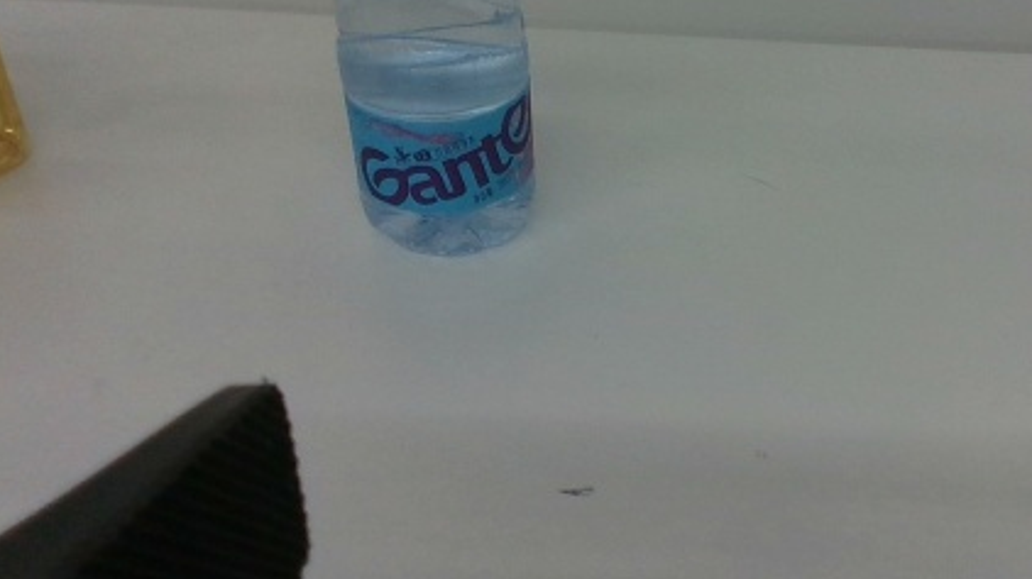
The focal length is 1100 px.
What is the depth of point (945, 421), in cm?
35.4
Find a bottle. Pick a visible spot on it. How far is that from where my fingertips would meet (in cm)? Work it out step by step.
Where the fingertips would meet: pixel (735, 481), depth ≈ 11.9 cm
Bottle: pixel (431, 40), depth ≈ 36.7 cm
Forward = object depth - fingertip depth = 36.7 - 11.9 = 24.8 cm
Right of the fingertips ≈ -8.6 cm
Down from the fingertips ≈ -8.0 cm
Distance = √(forward² + right² + down²) = √(24.8² + (-8.6)² + (-8.0)²) = 27.4 cm
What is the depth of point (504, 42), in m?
0.380
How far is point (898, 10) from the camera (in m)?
0.645
